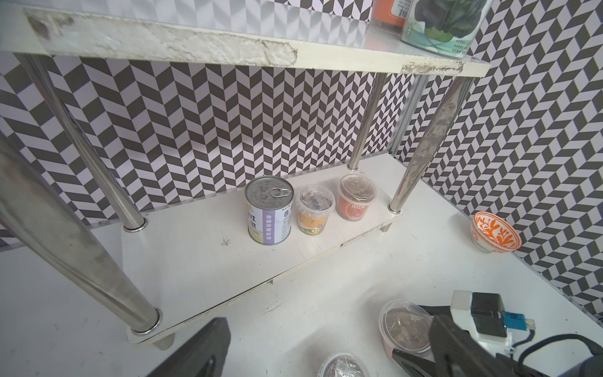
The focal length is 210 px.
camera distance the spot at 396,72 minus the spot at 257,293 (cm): -15.9
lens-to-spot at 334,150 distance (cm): 67.6
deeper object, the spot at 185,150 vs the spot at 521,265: spot at 521,265
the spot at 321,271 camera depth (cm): 41.8
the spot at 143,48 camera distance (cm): 10.5
